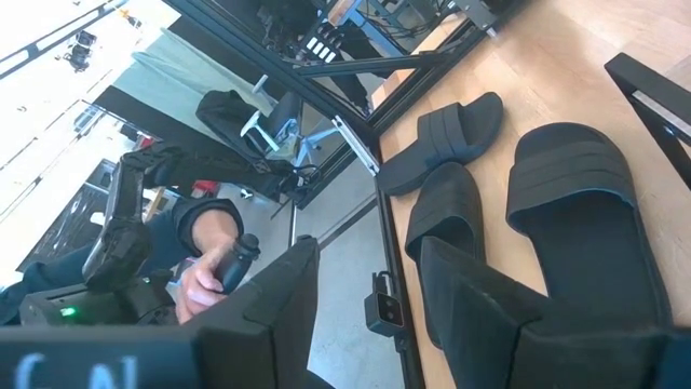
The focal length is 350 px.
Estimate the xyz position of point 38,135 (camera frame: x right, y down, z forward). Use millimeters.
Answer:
(-2937, -568, 3346)

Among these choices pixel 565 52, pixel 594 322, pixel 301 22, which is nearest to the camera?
pixel 594 322

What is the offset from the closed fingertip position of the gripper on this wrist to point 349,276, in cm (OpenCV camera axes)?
(2.6, 46.6, 197.9)

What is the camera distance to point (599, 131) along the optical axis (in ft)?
1.20

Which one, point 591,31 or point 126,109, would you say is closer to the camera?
point 591,31

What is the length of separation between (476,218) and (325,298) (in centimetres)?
186.2

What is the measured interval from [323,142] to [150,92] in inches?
68.29

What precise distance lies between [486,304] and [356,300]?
1931 millimetres

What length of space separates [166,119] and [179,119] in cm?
11.5

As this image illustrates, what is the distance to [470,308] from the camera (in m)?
0.08

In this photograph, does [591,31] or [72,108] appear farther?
[72,108]

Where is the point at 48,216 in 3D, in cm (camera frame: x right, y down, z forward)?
(-282.8, 21.2, 332.7)

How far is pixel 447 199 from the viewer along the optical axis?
0.45 metres

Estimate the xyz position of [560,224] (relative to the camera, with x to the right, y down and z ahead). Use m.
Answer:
(0.215, 0.029, 0.343)

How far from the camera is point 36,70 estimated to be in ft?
11.07

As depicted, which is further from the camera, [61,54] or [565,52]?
[61,54]

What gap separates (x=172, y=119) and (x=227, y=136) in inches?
22.99

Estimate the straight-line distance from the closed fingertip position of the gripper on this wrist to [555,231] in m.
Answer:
0.31

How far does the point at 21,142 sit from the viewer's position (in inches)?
129.16

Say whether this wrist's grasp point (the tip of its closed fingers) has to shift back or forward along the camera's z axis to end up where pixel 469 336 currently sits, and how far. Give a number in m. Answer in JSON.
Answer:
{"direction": "back", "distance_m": 0.032}

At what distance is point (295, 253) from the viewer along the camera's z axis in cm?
8.7

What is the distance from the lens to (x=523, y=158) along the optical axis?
40.0cm

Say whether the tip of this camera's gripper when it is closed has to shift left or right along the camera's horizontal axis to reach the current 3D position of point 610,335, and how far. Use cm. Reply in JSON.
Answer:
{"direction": "right", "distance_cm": 2.2}

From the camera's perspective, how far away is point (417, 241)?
460 millimetres

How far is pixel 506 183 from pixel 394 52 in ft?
6.35

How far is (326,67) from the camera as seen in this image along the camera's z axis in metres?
0.70

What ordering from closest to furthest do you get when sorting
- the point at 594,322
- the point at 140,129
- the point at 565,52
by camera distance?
the point at 594,322, the point at 565,52, the point at 140,129
